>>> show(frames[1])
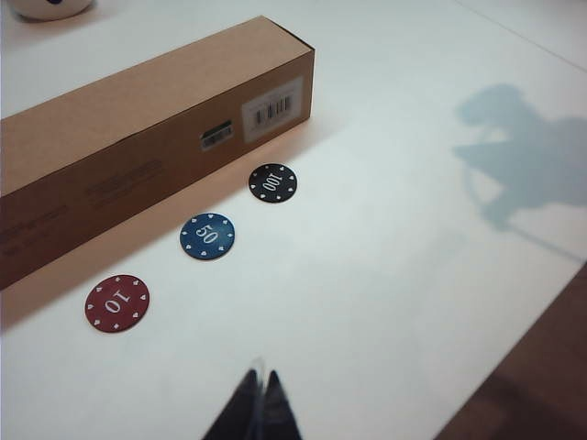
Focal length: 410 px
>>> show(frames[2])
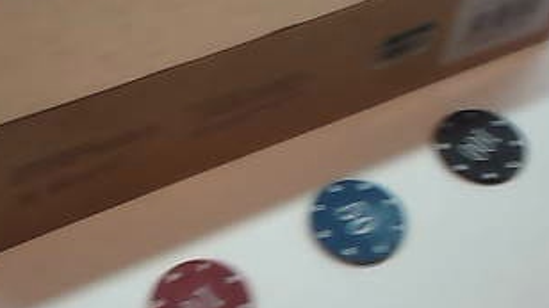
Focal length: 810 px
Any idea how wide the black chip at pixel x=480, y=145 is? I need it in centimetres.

4.0

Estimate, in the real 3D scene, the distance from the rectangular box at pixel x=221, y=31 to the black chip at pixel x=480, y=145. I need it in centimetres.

13.2

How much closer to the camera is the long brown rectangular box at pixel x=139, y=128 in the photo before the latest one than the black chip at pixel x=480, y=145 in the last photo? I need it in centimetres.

8.4

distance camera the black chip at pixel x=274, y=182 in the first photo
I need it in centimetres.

33.2

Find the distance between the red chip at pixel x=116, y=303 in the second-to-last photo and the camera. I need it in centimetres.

26.6

